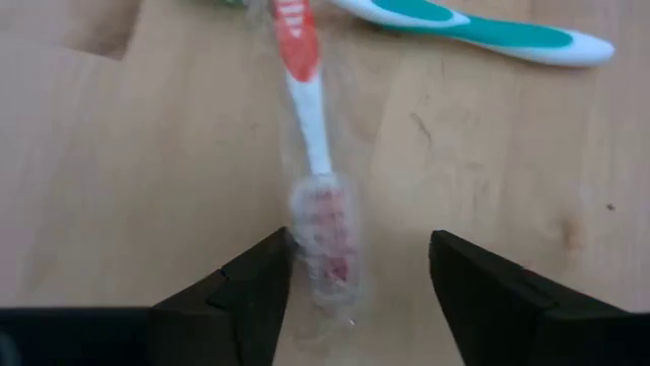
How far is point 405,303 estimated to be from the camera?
112 mm

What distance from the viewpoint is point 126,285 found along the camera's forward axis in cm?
11.0

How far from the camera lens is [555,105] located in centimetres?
11.7

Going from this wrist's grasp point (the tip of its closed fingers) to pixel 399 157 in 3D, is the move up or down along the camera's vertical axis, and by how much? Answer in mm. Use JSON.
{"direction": "up", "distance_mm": 28}

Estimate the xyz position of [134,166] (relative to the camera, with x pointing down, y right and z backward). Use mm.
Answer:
(-6, -66, -113)

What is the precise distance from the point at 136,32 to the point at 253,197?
73mm

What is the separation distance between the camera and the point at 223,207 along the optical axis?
0.112m

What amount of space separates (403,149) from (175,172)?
0.262 ft

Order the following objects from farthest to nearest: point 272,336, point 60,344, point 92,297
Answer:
point 92,297, point 272,336, point 60,344

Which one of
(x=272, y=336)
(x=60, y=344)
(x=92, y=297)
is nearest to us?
(x=60, y=344)

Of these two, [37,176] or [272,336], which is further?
[37,176]

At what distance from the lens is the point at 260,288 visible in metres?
0.072

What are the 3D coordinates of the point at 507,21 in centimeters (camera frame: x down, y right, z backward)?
(-5.9, 6.7, -11.9)

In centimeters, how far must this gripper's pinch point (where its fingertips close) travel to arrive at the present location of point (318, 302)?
2.5

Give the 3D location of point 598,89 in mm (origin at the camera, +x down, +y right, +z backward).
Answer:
(-34, 99, -118)

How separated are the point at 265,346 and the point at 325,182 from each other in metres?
0.054

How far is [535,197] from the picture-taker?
116mm

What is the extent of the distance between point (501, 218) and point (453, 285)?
4.4 centimetres

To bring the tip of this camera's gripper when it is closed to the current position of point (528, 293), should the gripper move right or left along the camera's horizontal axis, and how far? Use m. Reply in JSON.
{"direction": "right", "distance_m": 0.028}

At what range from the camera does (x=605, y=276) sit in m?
0.113

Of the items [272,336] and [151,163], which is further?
[151,163]

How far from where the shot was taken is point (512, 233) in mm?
115

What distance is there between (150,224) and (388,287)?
0.275 feet

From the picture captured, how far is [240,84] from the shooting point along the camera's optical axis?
11.6 centimetres

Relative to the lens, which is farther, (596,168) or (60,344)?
(596,168)

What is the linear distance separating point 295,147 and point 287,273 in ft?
0.141

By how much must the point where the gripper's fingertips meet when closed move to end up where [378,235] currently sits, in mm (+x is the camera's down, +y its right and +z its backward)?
(-1, 8, -5)
